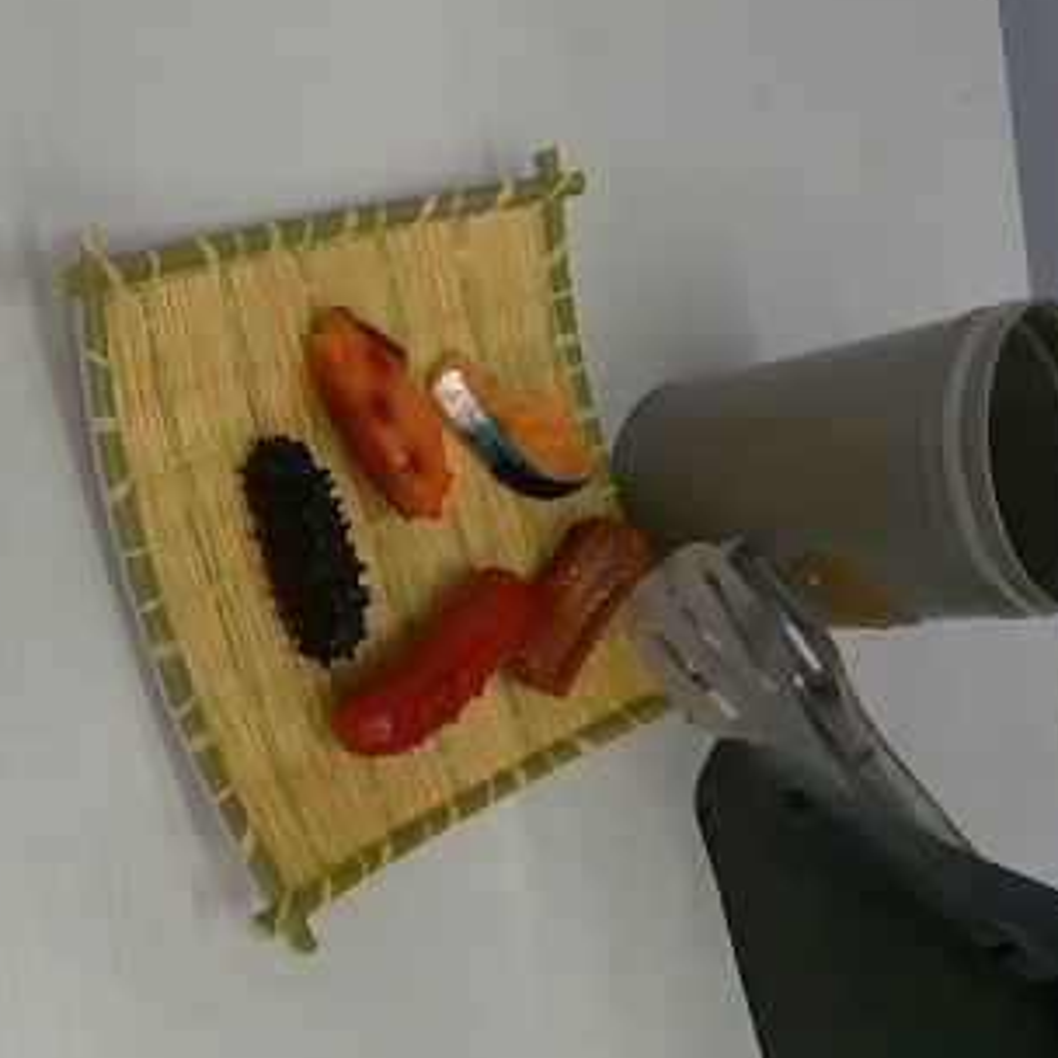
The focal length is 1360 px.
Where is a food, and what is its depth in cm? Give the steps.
Position in the image: (388, 426)
Opposite edges: (328, 311), (437, 517)
Size in the image = √((437 - 328)² + (517 - 311)²) = 233 px
Physical size ≈ 7.7 cm
Depth = focal length · physical size / size in the image = 1360 · 7.7 / 233 = 44.9 cm
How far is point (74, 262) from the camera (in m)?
0.407
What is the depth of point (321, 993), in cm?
44.5
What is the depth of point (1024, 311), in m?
0.444
